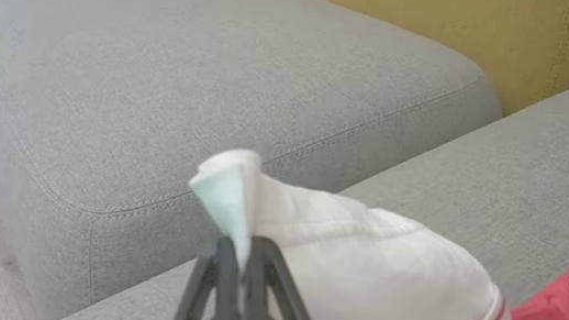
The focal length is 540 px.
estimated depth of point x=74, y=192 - 45.7 centimeters
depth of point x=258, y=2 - 83.0 centimeters
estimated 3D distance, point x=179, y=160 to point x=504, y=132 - 28.5 centimeters
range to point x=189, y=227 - 45.5 centimeters
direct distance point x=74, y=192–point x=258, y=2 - 47.9 centimeters
